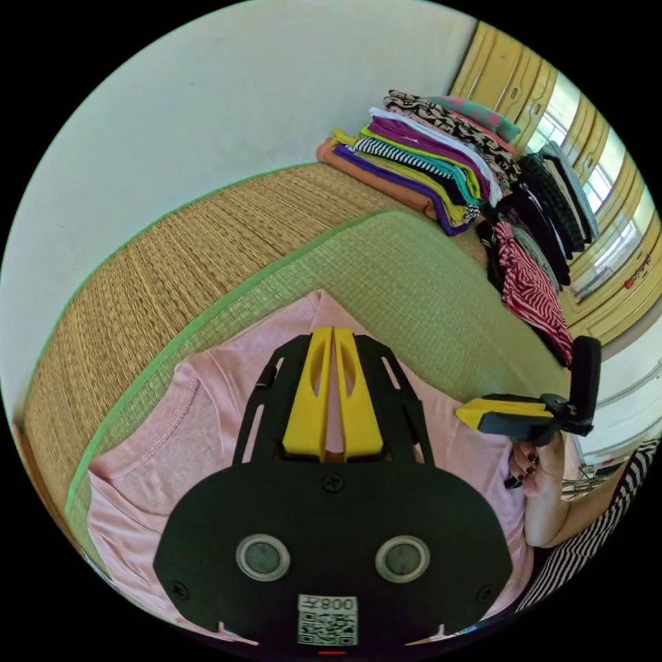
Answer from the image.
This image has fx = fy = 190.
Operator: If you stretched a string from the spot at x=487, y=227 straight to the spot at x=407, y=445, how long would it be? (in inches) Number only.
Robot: 30.4
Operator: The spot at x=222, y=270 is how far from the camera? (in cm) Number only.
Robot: 25.0
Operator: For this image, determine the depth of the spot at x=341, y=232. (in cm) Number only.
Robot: 33.0
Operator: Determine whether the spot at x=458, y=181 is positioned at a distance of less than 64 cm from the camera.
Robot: Yes
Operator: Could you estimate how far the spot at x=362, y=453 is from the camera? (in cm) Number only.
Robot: 6.1
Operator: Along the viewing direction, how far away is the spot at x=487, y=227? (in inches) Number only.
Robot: 19.0
